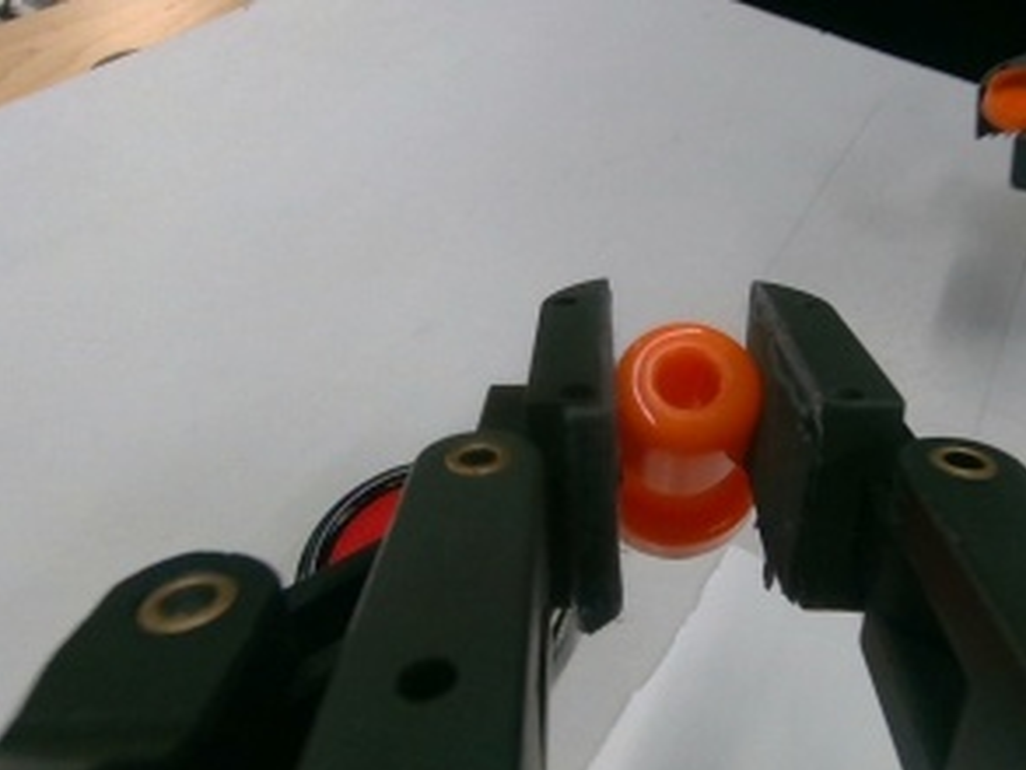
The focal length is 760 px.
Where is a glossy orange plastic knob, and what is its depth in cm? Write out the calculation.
Position in the image: (684, 372)
Edge pixels: (688, 323), (688, 554)
Span in the image = 554 - 323 = 231 px
Actual span ~ 3.2 cm
Depth = focal length * actual span / span in the image = 760 * 3.2 / 231 = 10.5 cm
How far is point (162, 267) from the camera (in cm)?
25.5
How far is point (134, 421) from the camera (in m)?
0.216
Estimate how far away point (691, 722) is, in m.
0.184
